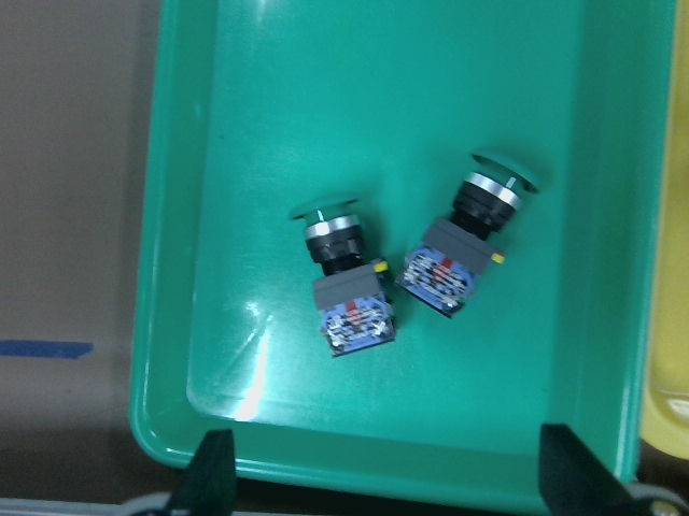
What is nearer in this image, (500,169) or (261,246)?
(500,169)

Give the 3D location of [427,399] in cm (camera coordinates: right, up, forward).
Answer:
(4.3, -7.5, 26.6)

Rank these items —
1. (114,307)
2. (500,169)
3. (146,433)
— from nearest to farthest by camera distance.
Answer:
(500,169) < (146,433) < (114,307)

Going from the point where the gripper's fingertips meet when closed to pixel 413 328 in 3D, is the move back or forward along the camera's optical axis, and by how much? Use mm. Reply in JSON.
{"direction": "forward", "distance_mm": 108}

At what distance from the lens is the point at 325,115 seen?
0.274m

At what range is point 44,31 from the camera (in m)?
0.294

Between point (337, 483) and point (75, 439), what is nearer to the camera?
point (337, 483)

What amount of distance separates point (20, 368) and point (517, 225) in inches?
11.65

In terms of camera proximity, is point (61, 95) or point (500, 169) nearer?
point (500, 169)

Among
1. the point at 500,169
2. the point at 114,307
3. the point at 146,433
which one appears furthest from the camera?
the point at 114,307

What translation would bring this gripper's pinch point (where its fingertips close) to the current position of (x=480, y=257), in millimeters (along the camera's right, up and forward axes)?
(51, 58, 74)

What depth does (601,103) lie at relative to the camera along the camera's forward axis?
0.253 m

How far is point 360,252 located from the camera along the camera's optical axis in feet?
0.803

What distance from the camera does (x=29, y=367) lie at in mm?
295

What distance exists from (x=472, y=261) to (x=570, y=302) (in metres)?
0.062

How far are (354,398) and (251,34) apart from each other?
0.208m

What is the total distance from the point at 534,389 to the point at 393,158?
142 millimetres

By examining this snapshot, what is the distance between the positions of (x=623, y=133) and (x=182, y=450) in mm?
272

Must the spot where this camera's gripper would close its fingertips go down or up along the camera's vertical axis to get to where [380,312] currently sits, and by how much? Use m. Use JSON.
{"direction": "up", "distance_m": 0.031}

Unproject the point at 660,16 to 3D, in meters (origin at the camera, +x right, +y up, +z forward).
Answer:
(0.143, 0.110, 0.227)

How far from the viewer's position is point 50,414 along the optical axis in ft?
0.963

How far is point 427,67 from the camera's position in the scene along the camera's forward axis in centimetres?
26.8

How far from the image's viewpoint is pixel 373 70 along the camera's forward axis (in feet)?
0.890

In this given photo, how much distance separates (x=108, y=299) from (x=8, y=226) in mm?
77

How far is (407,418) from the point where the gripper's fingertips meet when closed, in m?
0.113

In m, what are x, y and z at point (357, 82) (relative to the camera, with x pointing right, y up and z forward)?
(0.006, 0.096, 0.272)

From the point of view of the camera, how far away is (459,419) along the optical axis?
26.4cm
